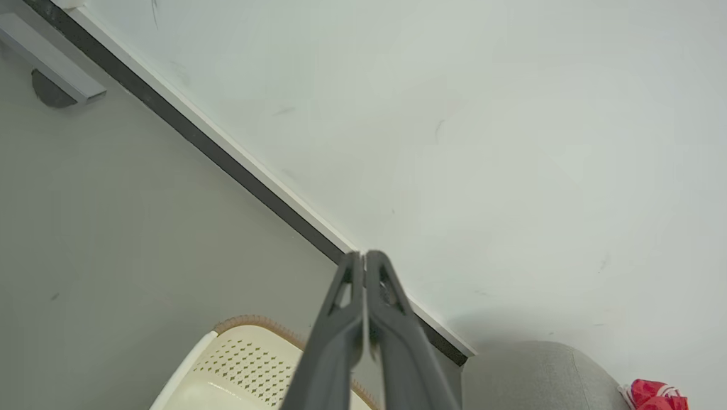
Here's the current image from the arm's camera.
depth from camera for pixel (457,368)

870 millimeters

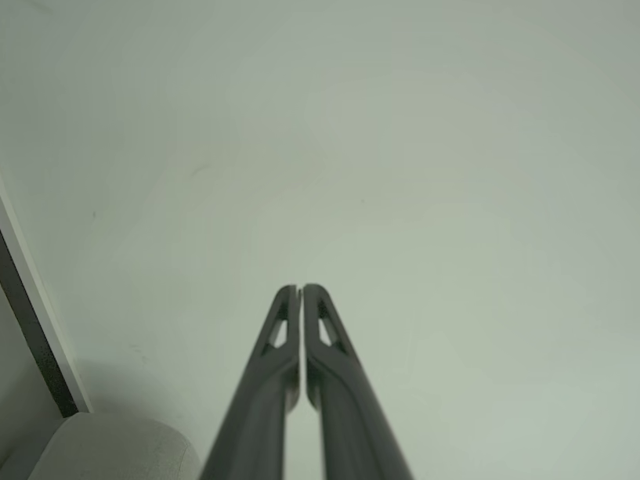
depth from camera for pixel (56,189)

555 millimeters

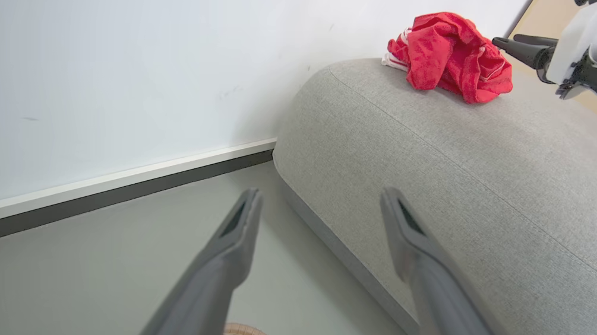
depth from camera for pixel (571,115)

560 millimeters

